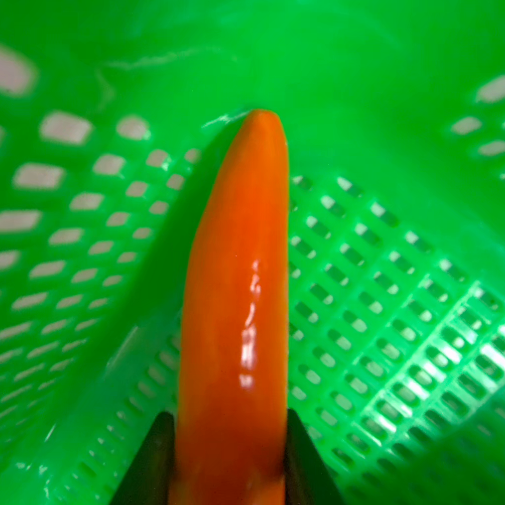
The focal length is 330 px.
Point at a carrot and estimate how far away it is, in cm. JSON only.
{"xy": [226, 495], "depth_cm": 6.8}
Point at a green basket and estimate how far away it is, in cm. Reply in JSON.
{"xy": [501, 269], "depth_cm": 9.6}
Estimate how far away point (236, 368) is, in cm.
7.2
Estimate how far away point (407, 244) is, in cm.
9.9
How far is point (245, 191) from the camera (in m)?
0.078
